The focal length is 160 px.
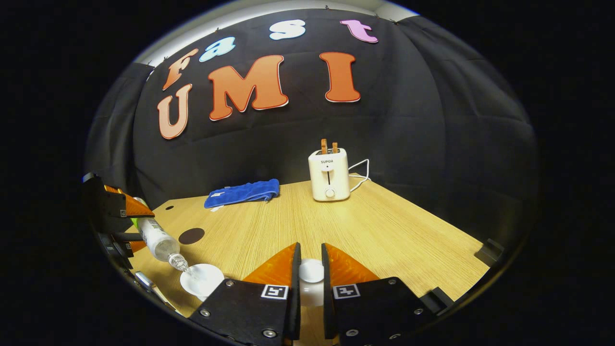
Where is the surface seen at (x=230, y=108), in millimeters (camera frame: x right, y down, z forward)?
(-341, -347, 559)

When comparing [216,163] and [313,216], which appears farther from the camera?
[216,163]

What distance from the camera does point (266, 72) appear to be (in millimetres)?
506

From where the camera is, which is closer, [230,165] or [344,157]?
[344,157]

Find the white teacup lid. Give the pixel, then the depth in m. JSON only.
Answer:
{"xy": [311, 271], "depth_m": 0.103}

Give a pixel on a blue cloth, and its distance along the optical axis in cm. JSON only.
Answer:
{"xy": [242, 192], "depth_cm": 63.0}

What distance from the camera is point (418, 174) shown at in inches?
24.54

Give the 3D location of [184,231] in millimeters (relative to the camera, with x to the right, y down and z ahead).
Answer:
(-407, 203, 353)

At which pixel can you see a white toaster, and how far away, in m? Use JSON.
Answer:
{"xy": [328, 174], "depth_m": 0.473}

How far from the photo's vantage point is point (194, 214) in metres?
0.487

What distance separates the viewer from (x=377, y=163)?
74.9 centimetres

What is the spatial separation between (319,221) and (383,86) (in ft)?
2.503

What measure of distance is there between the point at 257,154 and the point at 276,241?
1.574 ft

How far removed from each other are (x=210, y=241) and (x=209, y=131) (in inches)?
21.98

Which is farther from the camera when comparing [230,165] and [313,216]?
[230,165]

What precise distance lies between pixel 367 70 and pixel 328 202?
725 millimetres

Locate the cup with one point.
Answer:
[202, 279]

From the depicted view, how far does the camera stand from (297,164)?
707 millimetres

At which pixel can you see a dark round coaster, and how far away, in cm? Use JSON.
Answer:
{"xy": [191, 236], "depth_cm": 33.0}

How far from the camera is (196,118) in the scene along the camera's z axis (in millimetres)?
549

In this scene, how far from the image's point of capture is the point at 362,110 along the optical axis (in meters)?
0.626

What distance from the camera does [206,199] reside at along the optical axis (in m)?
0.626
